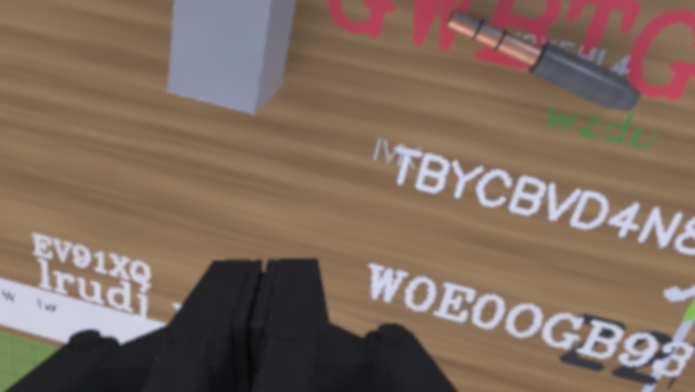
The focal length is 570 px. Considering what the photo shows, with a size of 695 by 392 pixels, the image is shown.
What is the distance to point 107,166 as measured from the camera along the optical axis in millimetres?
220

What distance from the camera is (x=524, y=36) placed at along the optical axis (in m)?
0.179

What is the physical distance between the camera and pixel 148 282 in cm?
24.2

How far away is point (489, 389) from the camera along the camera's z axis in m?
0.240

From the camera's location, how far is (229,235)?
0.226 meters

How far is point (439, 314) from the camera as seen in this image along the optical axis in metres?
0.228

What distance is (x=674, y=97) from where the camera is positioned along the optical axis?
18.1 cm
